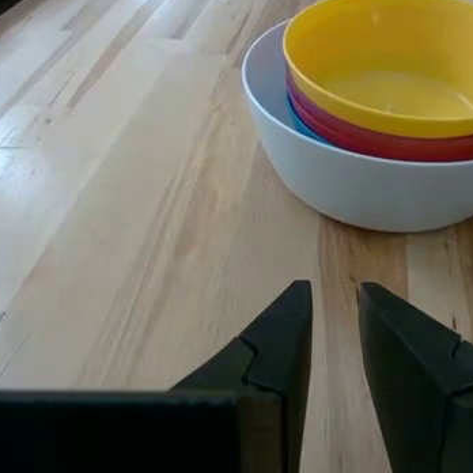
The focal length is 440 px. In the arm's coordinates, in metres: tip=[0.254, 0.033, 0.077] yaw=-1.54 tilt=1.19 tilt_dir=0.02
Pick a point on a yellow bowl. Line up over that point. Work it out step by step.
Yellow bowl: at (417, 64)
Spot straight below the gripper: (326, 437)
Offset right in the image ≈ 0.060 m
Offset up in the image ≈ 0.188 m
Image right, in the arm's axes = (cos(yaw), sin(yaw)) = (cos(-1.54), sin(-1.54)) = (0.031, -1.000)
Image up, in the arm's axes = (-sin(yaw), cos(yaw)) = (1.000, 0.031)
Move = offset right × image right + offset up × image up = 0.060 × (0.031, -1.000) + 0.188 × (1.000, 0.031) = (0.190, -0.054) m
New position = tip + move = (0.254, 0.033) + (0.190, -0.054) = (0.444, -0.021) m
Length of the move = √(0.190² + (-0.054)²) = 0.198 m
Already lined up (within 0.02 m)? 0.198 ≥ 0.02, so no
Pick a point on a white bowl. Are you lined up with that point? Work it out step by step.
White bowl: at (381, 195)
Spot straight below the gripper: (326, 437)
Offset right in the image ≈ 0.026 m
Offset up in the image ≈ 0.083 m
Image right, in the arm's axes = (cos(yaw), sin(yaw)) = (cos(-1.54), sin(-1.54)) = (0.031, -1.000)
Image up, in the arm's axes = (-sin(yaw), cos(yaw)) = (1.000, 0.031)
Move = offset right × image right + offset up × image up = 0.026 × (0.031, -1.000) + 0.083 × (1.000, 0.031) = (0.084, -0.023) m
New position = tip + move = (0.254, 0.033) + (0.084, -0.023) = (0.338, 0.010) m
Length of the move = √(0.084² + (-0.023)²) = 0.087 m
Lined up (within 0.02 m)? 0.087 ≥ 0.02, so no
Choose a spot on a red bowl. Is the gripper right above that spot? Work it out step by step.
Red bowl: at (351, 137)
Spot straight below the gripper: (326, 437)
Offset right in the image ≈ 0.012 m
Offset up in the image ≈ 0.093 m
Image right, in the arm's axes = (cos(yaw), sin(yaw)) = (cos(-1.54), sin(-1.54)) = (0.031, -1.000)
Image up, in the arm's axes = (-sin(yaw), cos(yaw)) = (1.000, 0.031)
Move = offset right × image right + offset up × image up = 0.012 × (0.031, -1.000) + 0.093 × (1.000, 0.031) = (0.093, -0.009) m
New position = tip + move = (0.254, 0.033) + (0.093, -0.009) = (0.347, 0.024) m
Length of the move = √(0.093² + (-0.009)²) = 0.093 m
Lined up (within 0.02 m)? 0.093 ≥ 0.02, so no
